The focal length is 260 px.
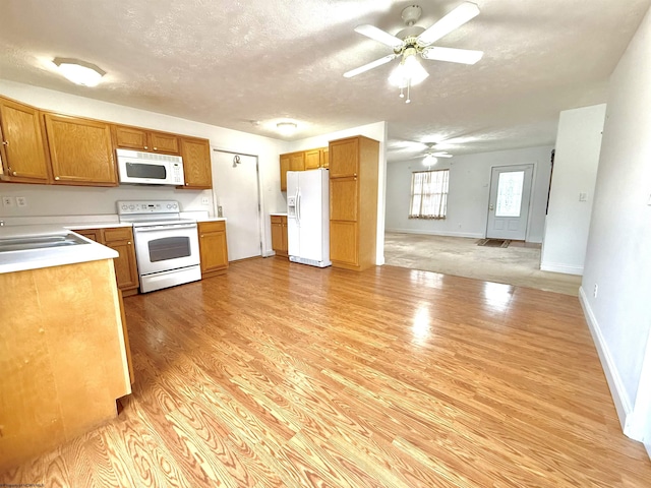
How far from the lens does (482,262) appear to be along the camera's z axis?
486cm

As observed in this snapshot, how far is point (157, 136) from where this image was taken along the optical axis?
11.7ft

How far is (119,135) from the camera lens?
327 cm

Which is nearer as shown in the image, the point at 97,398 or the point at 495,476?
the point at 495,476

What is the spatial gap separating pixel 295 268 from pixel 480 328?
2.95 m

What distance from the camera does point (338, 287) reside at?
3.59 meters

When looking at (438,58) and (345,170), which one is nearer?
(438,58)

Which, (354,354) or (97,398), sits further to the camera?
(354,354)

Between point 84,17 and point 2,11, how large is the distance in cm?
50

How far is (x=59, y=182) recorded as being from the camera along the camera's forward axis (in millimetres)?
2934

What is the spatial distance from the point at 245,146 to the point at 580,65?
4.73 m

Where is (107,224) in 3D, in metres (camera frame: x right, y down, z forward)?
(-2.78, -0.25, 3.30)

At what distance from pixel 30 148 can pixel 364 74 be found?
3562 millimetres

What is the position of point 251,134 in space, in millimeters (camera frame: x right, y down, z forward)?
(-1436, -2129, 5047)

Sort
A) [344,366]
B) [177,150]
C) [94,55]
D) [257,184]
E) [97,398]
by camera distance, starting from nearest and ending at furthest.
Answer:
[97,398] → [344,366] → [94,55] → [177,150] → [257,184]

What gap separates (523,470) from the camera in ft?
3.75

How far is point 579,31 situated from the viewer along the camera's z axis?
204 cm

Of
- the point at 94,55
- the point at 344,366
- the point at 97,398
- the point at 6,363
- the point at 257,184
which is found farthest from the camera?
the point at 257,184

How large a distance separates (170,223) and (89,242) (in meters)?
1.86

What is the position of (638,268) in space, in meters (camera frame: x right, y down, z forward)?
(1.83, 0.15, 1.52)

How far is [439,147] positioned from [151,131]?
633 cm

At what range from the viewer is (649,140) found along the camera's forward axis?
157 centimetres

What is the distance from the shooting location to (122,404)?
1.54 metres
